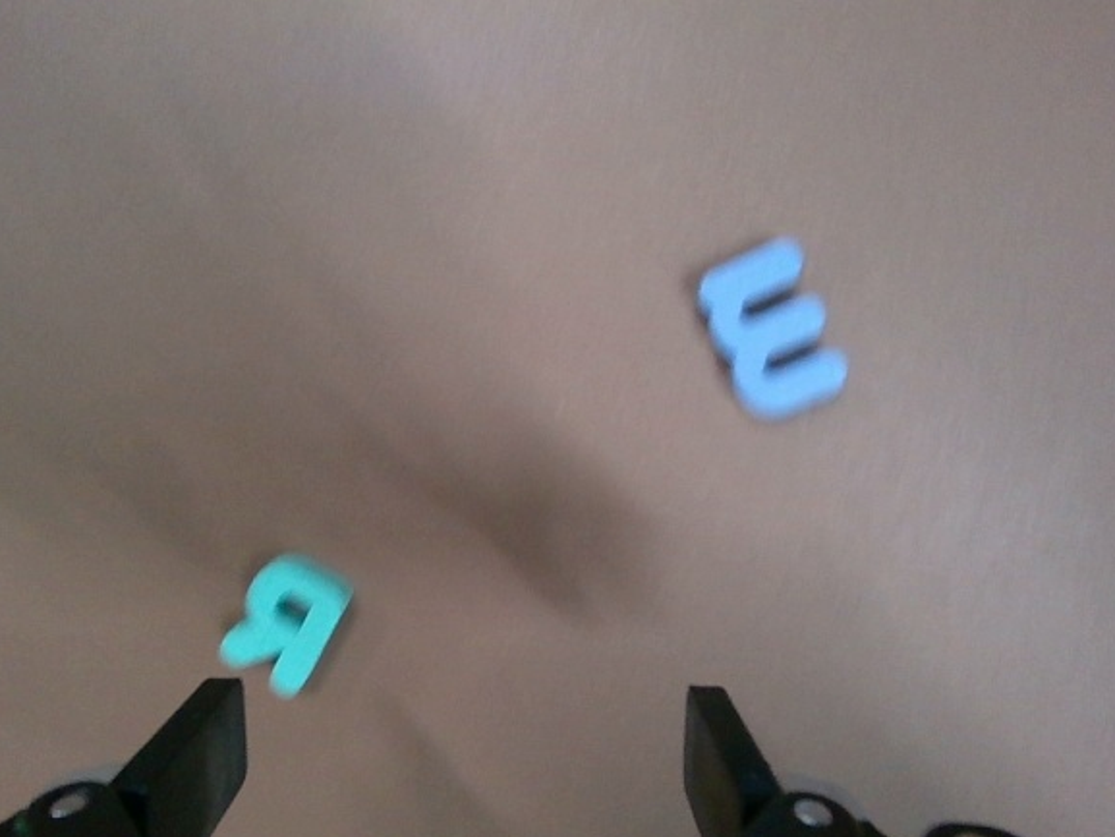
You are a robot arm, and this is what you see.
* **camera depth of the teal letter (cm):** 20.0
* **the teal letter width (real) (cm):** 2.5
